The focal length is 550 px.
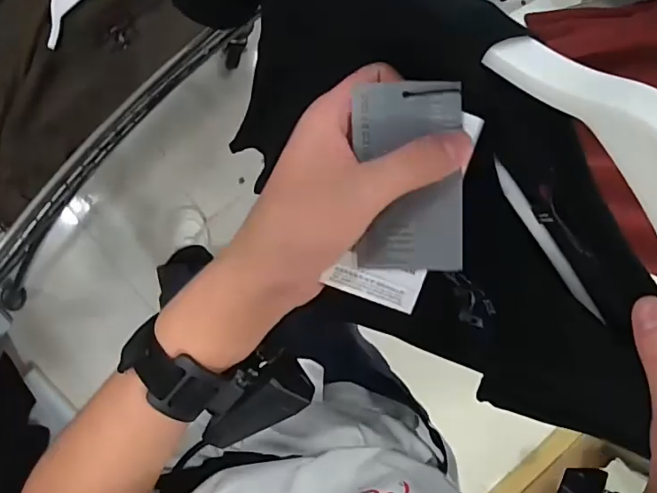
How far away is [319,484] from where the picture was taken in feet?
1.091

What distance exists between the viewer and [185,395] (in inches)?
10.19

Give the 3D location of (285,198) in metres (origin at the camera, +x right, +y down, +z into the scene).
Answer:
(-0.019, -0.021, 0.240)

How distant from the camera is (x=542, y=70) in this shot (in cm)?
18.0

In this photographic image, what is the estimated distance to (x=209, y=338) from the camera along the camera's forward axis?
10.01 inches

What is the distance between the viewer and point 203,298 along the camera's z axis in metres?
0.247

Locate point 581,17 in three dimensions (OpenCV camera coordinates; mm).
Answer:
(347, -347, 679)

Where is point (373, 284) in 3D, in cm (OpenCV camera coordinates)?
(2.2, 1.8, 26.3)

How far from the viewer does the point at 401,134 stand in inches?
9.77

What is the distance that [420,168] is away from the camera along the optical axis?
0.238m

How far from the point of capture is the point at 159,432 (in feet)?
0.938

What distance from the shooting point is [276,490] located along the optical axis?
0.324 meters
